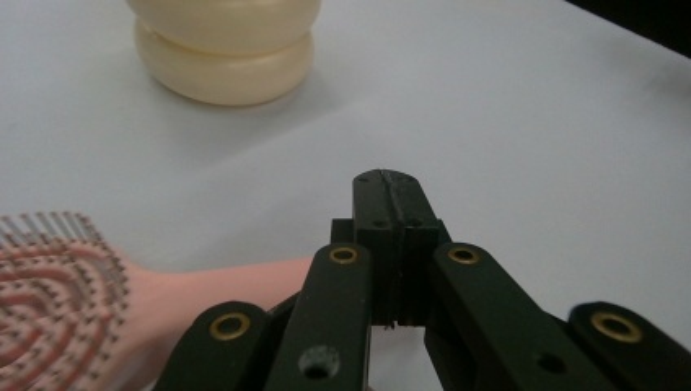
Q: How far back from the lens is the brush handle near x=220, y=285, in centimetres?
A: 12.3 cm
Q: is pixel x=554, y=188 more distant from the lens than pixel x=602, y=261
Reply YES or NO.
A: YES
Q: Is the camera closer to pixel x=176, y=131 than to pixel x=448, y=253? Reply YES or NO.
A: NO
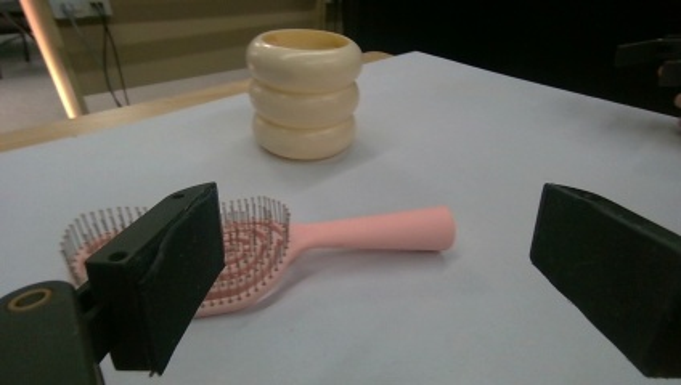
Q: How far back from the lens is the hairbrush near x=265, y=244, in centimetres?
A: 20.9 cm
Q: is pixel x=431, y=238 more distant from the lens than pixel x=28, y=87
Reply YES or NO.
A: NO
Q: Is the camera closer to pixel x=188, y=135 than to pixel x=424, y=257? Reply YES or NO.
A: NO
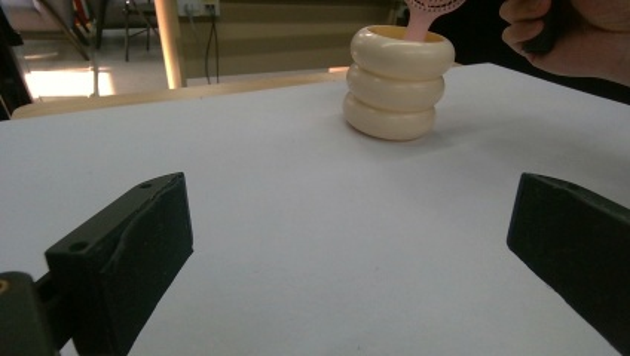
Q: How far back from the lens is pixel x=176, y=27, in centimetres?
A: 136.8 cm
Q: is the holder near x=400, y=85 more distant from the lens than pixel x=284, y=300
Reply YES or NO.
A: YES
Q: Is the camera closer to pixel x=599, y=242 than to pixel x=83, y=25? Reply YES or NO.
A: YES
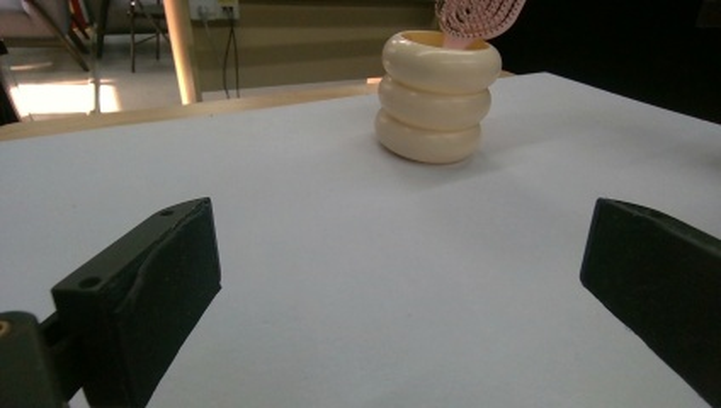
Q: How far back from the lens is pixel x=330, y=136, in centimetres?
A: 37.4 cm
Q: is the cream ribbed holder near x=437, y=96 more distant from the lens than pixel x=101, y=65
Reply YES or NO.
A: NO
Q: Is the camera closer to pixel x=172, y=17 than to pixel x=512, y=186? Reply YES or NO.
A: NO
